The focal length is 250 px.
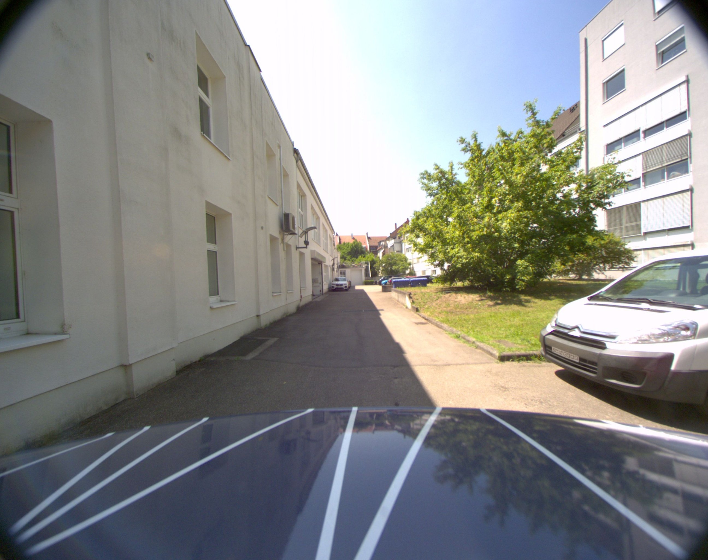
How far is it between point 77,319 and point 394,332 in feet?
22.2

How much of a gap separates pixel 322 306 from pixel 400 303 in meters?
4.84

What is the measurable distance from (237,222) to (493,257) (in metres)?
10.6

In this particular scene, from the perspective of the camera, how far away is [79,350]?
2820 mm

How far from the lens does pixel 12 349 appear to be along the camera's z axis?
8.44 feet

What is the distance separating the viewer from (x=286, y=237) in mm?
10986

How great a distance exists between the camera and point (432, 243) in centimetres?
1405

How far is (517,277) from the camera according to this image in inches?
398

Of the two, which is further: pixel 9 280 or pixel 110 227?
pixel 110 227

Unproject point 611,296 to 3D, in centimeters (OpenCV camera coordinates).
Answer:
(408, 22, 395)

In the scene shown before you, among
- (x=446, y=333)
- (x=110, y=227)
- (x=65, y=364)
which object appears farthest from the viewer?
(x=446, y=333)

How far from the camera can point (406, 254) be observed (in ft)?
215

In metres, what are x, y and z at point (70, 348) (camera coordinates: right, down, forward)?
(-3.15, 0.73, 2.75)

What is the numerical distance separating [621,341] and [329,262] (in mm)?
28329

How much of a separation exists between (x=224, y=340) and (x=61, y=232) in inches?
155

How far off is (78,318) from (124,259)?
86 centimetres

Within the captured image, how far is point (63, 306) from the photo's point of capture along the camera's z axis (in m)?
2.70

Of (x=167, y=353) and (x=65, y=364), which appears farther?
(x=167, y=353)

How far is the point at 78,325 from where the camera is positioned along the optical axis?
2.84 meters

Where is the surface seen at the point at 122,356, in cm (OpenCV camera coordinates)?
(-303, 96, 323)

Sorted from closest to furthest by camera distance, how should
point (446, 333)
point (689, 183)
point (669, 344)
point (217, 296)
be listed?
1. point (669, 344)
2. point (217, 296)
3. point (446, 333)
4. point (689, 183)

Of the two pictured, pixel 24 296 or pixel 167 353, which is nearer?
pixel 24 296

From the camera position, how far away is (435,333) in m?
7.75
